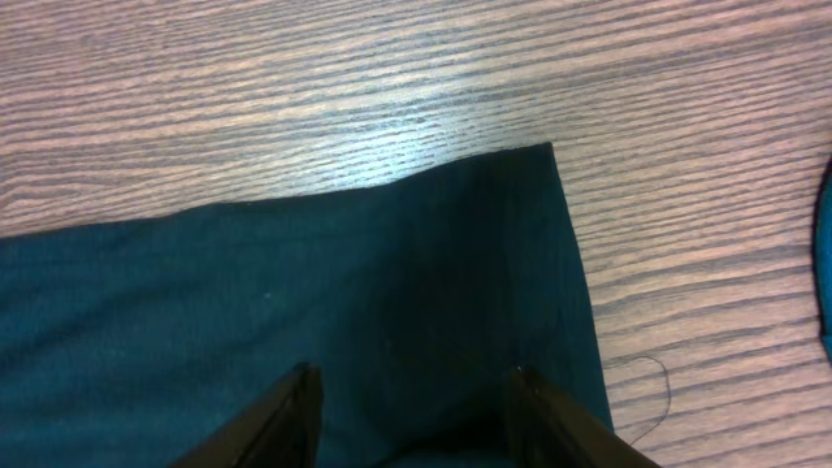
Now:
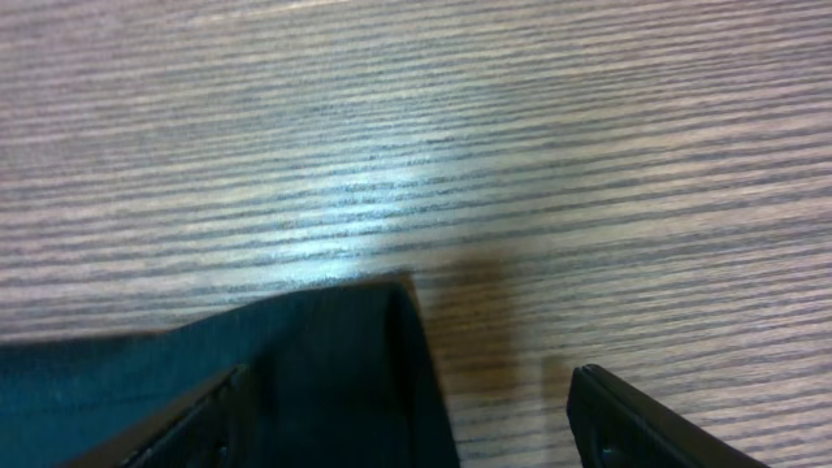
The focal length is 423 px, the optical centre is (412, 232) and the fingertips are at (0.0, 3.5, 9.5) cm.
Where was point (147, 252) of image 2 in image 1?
[289, 90]
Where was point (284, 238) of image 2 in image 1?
[385, 73]
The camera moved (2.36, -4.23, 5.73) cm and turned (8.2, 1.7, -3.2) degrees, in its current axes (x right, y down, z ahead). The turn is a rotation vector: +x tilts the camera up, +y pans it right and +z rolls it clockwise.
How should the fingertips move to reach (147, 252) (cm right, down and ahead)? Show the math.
Match in image 1: (289, 90)
Lens distortion: small
With the camera's turn undone = (289, 90) rotated by (-8.2, -1.7, 3.2) degrees = (286, 147)
Disparity in x = 286 - 147 = 139 px
Pixels from centre = 286 - 412 = -126 px
Depth = (focal length * move right - pixels from centre * move ahead) / disparity = (423 * 2.36 - (-126) * 5.73) / 139 = (998.28 - (-721.98)) / 139 = 1720.26 / 139 = 12.4 cm
Right of the camera = (x - centre x) * depth / focal length = (147 - 412) * 12.4 / 423 = -7.8 cm
Down from the camera = (y - centre y) * depth / focal length = (252 - 232) * 12.4 / 423 = 0.6 cm
Offset = (right, down, depth) - fingertips = (-7.8, 0.6, 12.4) - (0.0, 3.5, 9.5) = (-7.8, -2.9, 2.9) cm
Between the fingers? no
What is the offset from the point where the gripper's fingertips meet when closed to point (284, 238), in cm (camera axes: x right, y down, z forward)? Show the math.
Match in image 1: (385, 73)
Lens distortion: small
With the camera's turn undone = (385, 73) rotated by (-8.2, -1.7, 3.2) degrees = (381, 137)
Disparity in y = 137 - 238 = -101 px
Pixels from centre = 137 - 232 = -95 px
Depth = (focal length * move down - pixels from centre * move ahead) / disparity = (423 * (-4.23) - (-95) * 5.73) / (-101) = (-1789.29 - (-544.35)) / (-101) = -1244.94 / (-101) = 12.3 cm
Right of the camera = (x - centre x) * depth / focal length = (284 - 412) * 12.3 / 423 = -3.7 cm
Down from the camera = (y - centre y) * depth / focal length = (238 - 232) * 12.3 / 423 = 0.2 cm
Offset = (right, down, depth) - fingertips = (-3.7, 0.2, 12.3) - (0.0, 3.5, 9.5) = (-3.7, -3.3, 2.8) cm
Between the fingers? no
